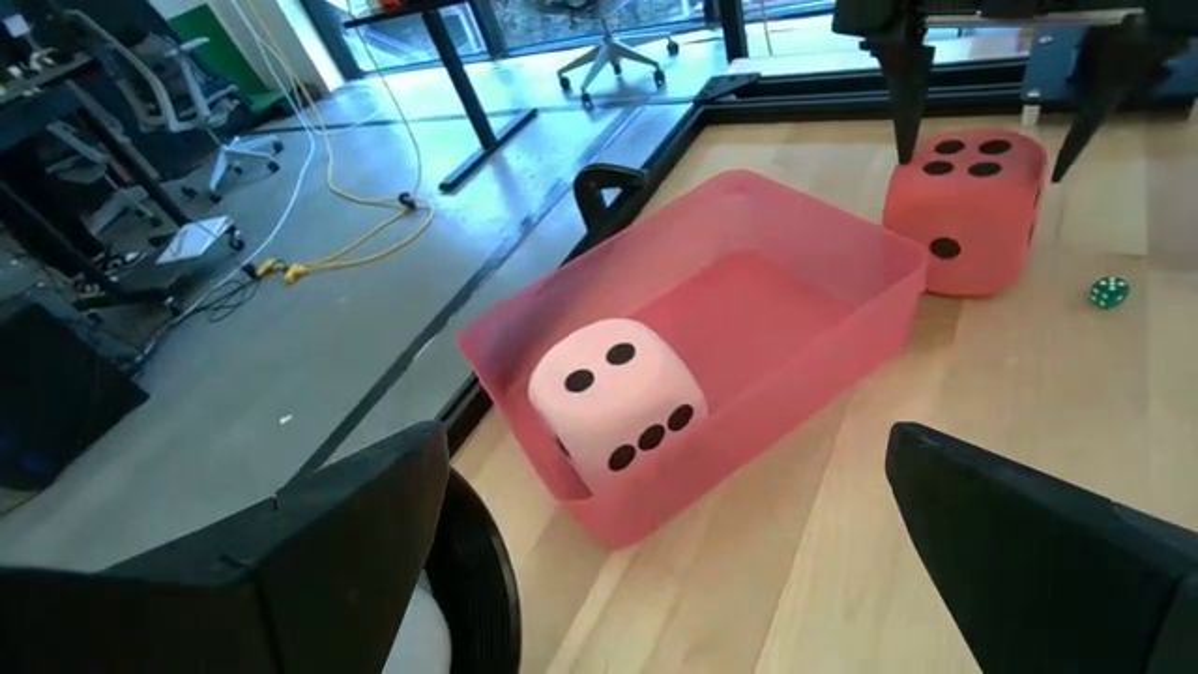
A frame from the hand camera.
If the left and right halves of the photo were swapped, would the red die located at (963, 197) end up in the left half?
Yes
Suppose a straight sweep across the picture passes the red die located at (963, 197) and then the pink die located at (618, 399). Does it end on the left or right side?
Left
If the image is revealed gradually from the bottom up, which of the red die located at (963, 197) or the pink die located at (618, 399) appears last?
The red die
